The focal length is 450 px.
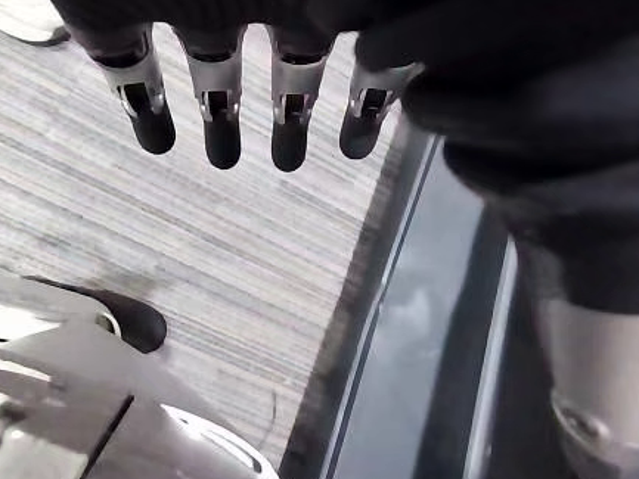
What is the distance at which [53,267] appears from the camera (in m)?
0.52

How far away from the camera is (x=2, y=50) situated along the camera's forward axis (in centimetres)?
54.2

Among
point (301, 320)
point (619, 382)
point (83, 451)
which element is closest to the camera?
point (619, 382)

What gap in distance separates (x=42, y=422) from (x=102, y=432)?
17mm

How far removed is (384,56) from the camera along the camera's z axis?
0.237 feet

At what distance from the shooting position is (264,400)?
587 mm

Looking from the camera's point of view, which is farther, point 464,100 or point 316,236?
point 316,236

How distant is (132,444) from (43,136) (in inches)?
21.30

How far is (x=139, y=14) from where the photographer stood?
3.45 inches

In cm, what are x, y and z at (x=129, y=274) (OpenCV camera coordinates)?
(-24.1, 4.5, 55.0)

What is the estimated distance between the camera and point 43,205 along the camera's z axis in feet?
1.72

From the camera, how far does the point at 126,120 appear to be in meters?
0.59

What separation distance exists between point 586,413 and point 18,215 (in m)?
0.59

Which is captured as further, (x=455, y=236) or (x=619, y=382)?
(x=455, y=236)

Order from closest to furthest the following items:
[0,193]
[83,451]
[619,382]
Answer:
[619,382], [83,451], [0,193]

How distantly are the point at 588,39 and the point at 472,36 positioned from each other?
0.01 metres

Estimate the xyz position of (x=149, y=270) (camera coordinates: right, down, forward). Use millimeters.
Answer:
(-219, 40, 562)

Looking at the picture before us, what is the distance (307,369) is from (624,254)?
58.3cm

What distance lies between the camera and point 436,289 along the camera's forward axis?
0.57 m

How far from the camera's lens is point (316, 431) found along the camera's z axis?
22.04 inches

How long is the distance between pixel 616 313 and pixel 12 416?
0.14 m

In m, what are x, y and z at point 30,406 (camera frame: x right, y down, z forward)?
(-0.086, 0.050, 0.124)

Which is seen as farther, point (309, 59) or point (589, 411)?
point (309, 59)
